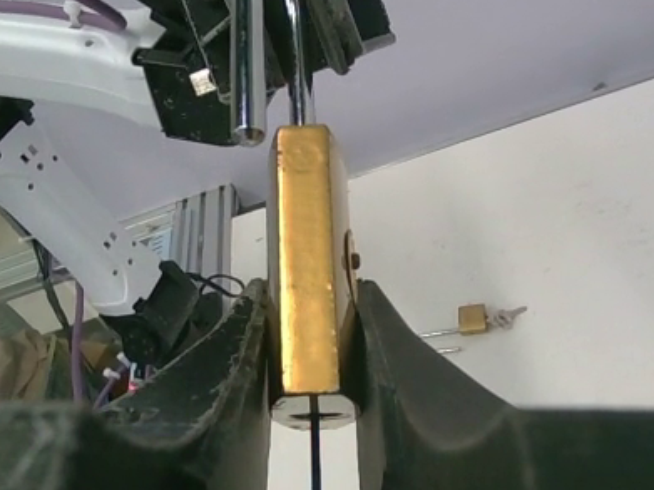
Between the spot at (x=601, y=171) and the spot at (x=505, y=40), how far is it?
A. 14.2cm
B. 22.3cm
B
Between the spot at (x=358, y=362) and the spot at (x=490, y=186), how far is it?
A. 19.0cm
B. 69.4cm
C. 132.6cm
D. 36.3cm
B
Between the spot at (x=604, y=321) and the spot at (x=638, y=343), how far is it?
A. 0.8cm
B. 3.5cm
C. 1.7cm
B
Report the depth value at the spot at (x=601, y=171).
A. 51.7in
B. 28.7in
B
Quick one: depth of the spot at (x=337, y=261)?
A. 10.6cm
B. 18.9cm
A
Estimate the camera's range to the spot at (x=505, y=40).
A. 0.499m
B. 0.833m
B
